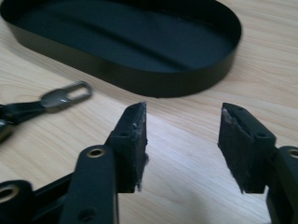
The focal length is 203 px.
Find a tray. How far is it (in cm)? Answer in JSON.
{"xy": [111, 65], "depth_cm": 17.4}
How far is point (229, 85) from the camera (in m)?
0.19
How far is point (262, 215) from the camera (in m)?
0.12
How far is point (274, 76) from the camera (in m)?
0.20
